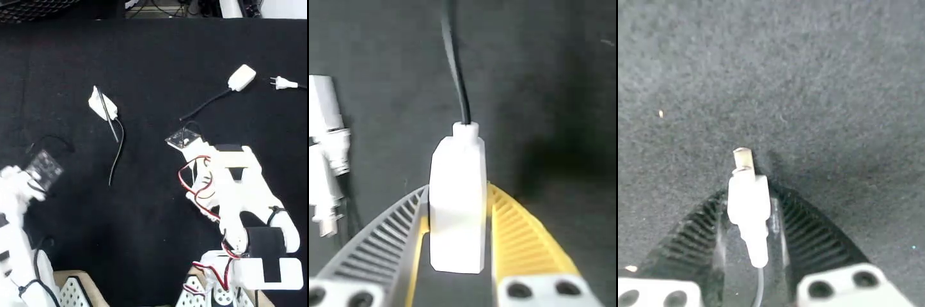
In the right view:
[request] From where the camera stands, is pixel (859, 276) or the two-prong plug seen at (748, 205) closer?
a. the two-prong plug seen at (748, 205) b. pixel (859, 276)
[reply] b
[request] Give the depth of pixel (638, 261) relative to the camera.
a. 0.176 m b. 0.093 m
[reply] a
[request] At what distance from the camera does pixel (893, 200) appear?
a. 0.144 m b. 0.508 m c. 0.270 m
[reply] a
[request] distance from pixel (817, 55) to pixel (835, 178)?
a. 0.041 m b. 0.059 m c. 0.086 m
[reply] b
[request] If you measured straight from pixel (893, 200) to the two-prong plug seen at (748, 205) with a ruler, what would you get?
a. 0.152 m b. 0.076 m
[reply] b
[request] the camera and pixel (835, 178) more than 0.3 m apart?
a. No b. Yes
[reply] a
